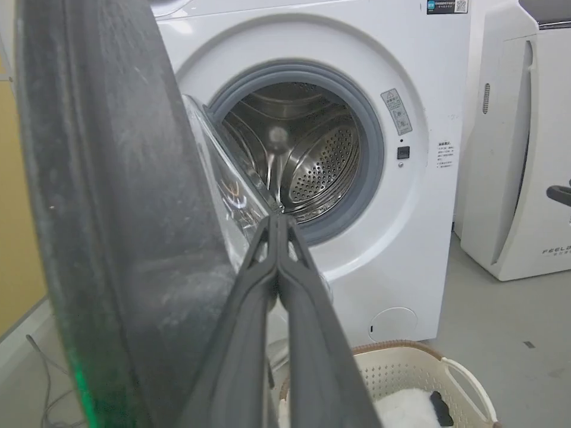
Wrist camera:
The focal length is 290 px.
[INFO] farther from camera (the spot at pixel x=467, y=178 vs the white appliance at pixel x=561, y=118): the spot at pixel x=467, y=178
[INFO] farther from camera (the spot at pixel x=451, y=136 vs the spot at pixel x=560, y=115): the spot at pixel x=560, y=115
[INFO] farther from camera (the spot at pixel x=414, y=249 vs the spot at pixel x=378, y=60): the spot at pixel x=414, y=249
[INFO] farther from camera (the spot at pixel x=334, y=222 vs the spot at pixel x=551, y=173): the spot at pixel x=551, y=173
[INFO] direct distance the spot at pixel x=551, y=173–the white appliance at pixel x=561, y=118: 135mm
